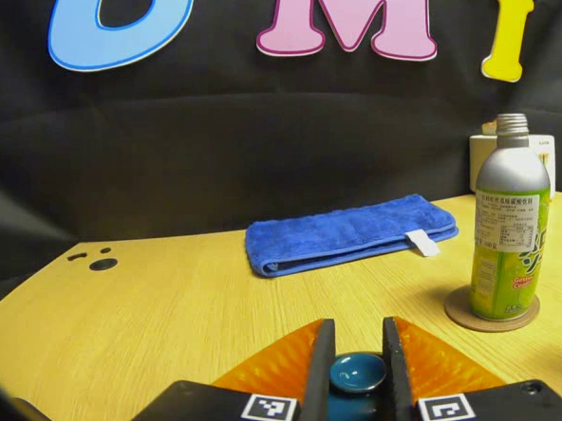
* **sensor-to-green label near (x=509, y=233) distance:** 6.9 inches
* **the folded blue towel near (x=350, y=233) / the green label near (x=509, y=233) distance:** 11.0 inches
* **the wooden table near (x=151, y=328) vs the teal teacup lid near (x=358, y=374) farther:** The wooden table
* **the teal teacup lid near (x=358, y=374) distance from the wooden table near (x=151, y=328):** 10.1 inches
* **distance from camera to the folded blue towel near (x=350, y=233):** 17.7 inches
